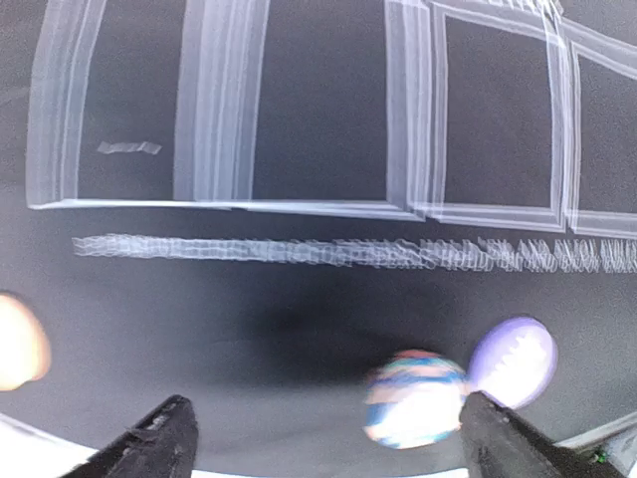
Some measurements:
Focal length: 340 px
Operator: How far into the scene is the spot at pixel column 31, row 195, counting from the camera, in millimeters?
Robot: Somewhere near 118 mm.
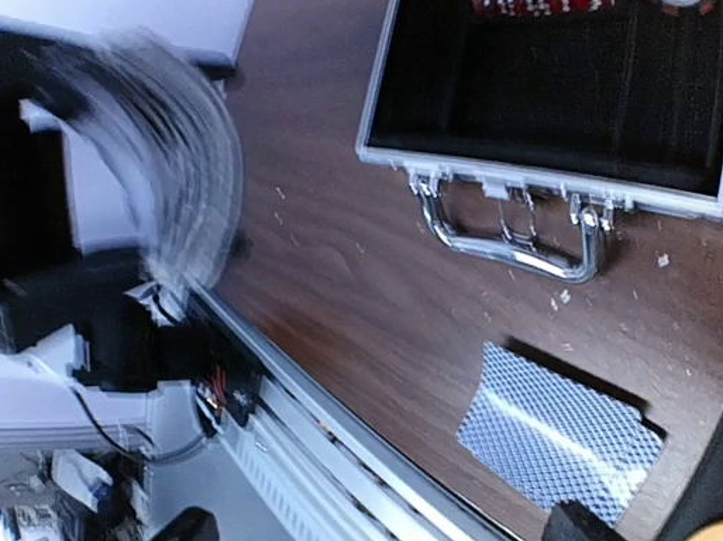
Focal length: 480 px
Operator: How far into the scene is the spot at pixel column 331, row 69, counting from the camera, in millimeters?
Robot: Somewhere near 370 mm.
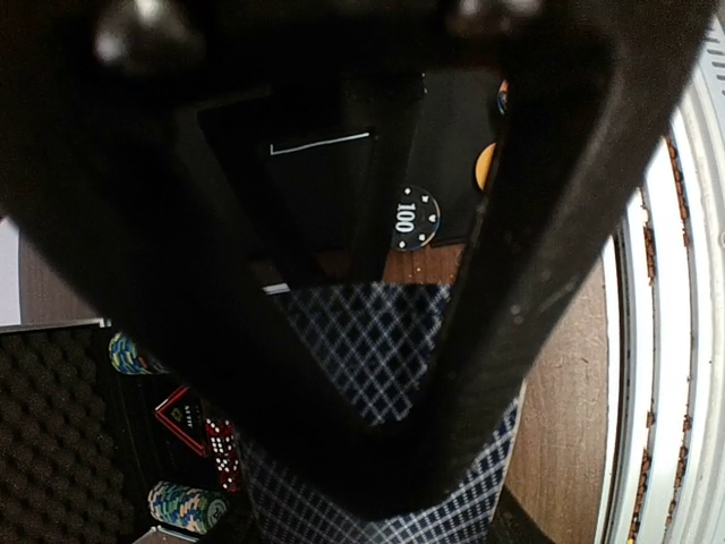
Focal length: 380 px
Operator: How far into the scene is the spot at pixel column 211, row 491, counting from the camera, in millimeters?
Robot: Somewhere near 263 mm.
